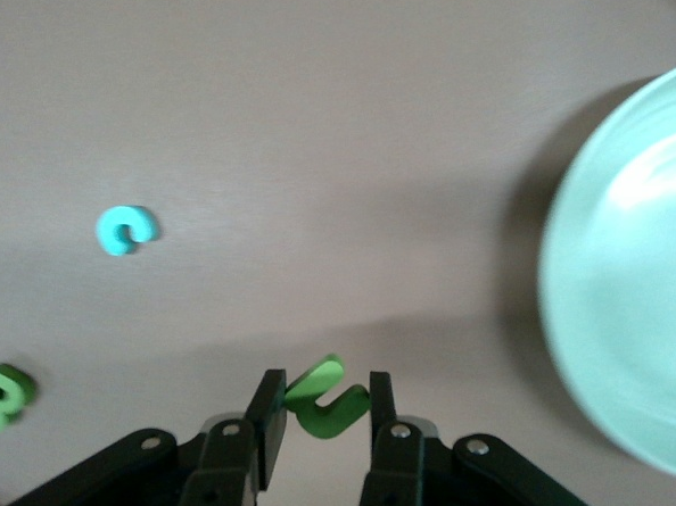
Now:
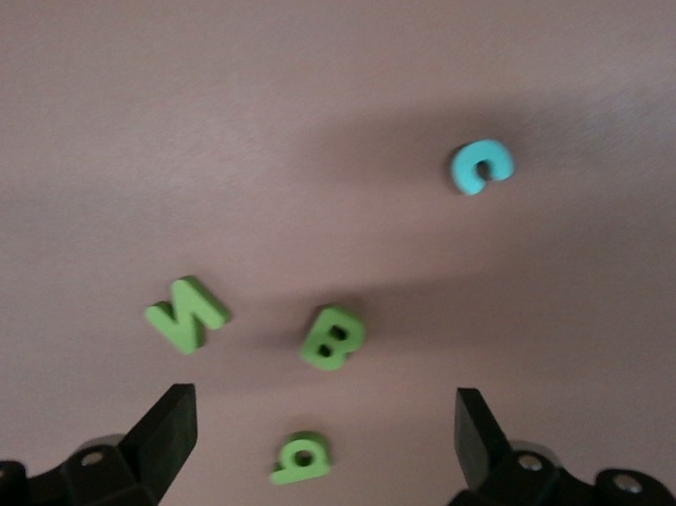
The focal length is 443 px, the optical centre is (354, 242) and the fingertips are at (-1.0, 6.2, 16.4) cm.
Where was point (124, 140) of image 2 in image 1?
out of view
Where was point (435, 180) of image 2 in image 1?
[85, 240]
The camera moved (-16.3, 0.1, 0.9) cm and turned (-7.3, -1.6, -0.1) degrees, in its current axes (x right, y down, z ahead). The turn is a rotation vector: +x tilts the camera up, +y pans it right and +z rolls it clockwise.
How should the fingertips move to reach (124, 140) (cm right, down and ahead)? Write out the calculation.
Same point in image 1: out of view, so can't triangulate
Depth ≈ 21.0 cm
Right of the camera = (x − centre x) × depth / focal length = (124 − 354) × 21.0 / 443 = -10.9 cm
Down from the camera = (y − centre y) × depth / focal length = (140 − 242) × 21.0 / 443 = -4.8 cm
Offset = (right, down, depth) − fingertips = (-10.9, -4.8, 21.0) − (-1.0, 6.2, 16.4) = (-9.9, -11.0, 4.6) cm
Is that point where the fingertips would close? no
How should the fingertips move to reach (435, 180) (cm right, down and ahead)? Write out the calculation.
Same point in image 1: (85, 240)
Lens distortion: small
With the camera's turn undone = (85, 240) rotated by (7.3, 1.6, 0.1) degrees = (99, 183)
Disparity in x = 99 − 435 = -336 px
Pixels from centre = 99 − 354 = -255 px
Depth = (focal length × move right − pixels from centre × move ahead) / disparity = (443 × (-16.3) − (-255) × 0.9) / (-336) = (-7220.9 − (-229.5)) / (-336) = -6991.4 / (-336) = 20.8 cm
Right of the camera = (x − centre x) × depth / focal length = (435 − 354) × 20.8 / 443 = 3.8 cm
Down from the camera = (y − centre y) × depth / focal length = (180 − 242) × 20.8 / 443 = -2.9 cm
Offset = (right, down, depth) − fingertips = (3.8, -2.9, 20.8) − (-1.0, 6.2, 16.4) = (4.8, -9.1, 4.4) cm
Is that point where the fingertips would close? no
